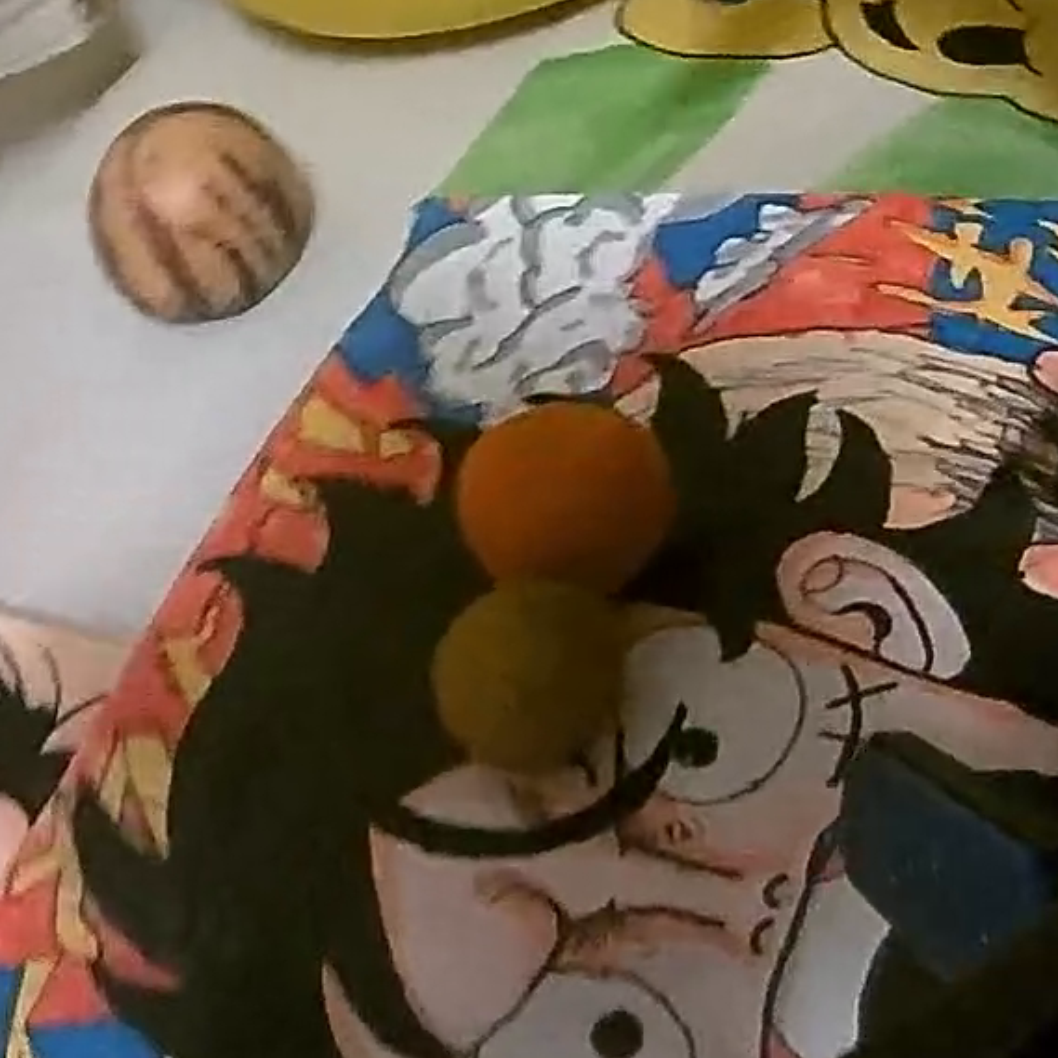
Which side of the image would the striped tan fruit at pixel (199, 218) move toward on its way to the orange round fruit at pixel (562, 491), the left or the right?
Right.

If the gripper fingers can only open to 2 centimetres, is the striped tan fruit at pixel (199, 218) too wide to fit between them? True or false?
True.

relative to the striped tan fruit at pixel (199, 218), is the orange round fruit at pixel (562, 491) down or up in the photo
Down.

